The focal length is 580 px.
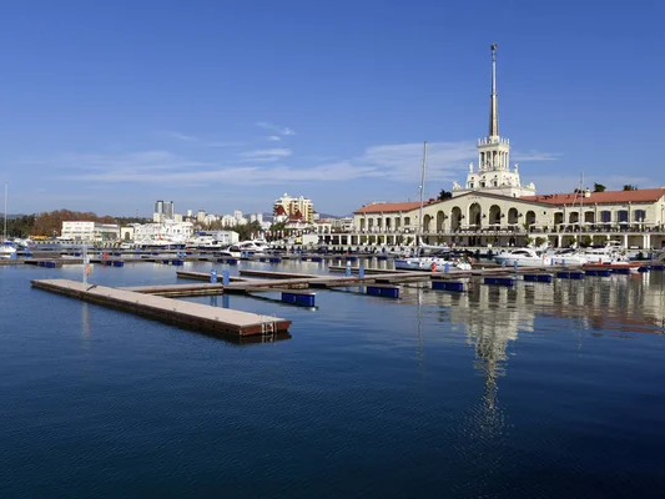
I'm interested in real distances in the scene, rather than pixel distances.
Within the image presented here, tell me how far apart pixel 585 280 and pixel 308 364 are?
160 feet

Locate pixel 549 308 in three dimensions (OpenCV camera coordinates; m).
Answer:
(13.74, 3.76, 36.79)

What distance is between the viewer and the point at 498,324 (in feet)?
97.8

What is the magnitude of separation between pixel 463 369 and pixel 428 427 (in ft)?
20.0

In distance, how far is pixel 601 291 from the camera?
48623 millimetres

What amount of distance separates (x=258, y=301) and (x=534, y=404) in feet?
86.2

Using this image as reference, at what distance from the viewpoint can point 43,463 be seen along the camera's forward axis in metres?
11.8

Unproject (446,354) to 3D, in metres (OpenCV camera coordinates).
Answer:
(4.35, 4.05, 22.24)

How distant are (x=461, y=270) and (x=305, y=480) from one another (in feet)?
174

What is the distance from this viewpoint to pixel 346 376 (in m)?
18.8

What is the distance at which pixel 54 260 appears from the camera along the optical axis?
79.7m

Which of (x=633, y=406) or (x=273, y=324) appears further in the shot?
(x=273, y=324)

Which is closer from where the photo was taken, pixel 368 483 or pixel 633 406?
pixel 368 483

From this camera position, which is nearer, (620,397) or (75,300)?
(620,397)

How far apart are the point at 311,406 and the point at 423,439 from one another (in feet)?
11.4

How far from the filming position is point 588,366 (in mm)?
20643

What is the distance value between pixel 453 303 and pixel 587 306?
862cm

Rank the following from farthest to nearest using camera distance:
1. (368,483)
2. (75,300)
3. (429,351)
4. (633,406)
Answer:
(75,300) → (429,351) → (633,406) → (368,483)

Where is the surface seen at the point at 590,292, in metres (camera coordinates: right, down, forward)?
(21.03, 3.52, 47.33)

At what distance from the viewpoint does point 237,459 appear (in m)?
12.1

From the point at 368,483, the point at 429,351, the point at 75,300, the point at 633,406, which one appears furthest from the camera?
the point at 75,300

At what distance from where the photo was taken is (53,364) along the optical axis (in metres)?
19.8

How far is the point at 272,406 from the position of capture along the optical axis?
15.5 meters
